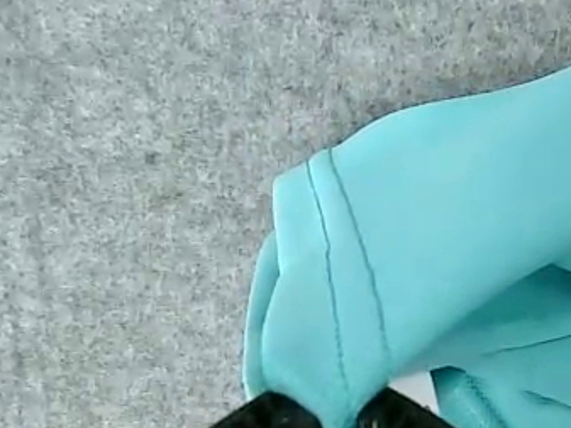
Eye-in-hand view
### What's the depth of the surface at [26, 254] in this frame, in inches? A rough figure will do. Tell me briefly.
The surface at [26, 254] appears at a camera distance of 10 inches.

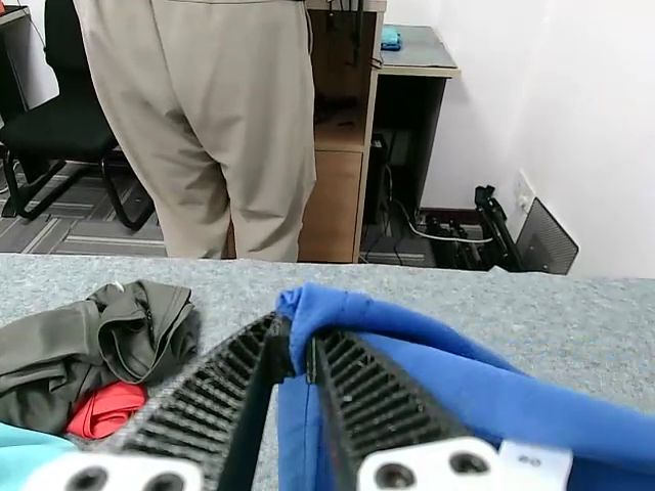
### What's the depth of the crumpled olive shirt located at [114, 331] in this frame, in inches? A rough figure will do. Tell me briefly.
The crumpled olive shirt located at [114, 331] appears at a camera distance of 19 inches.

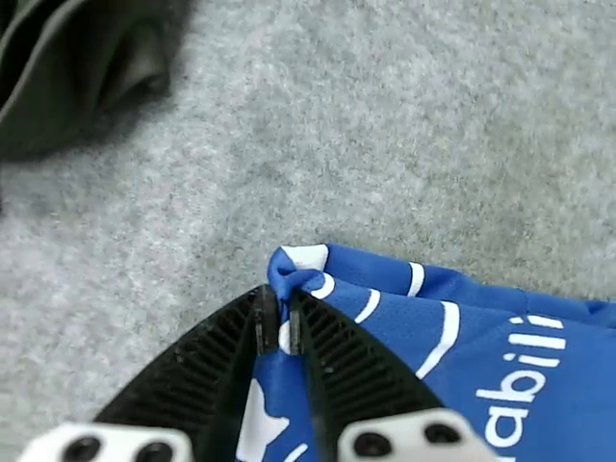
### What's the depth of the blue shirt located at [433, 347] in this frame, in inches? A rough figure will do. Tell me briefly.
The blue shirt located at [433, 347] appears at a camera distance of 6 inches.

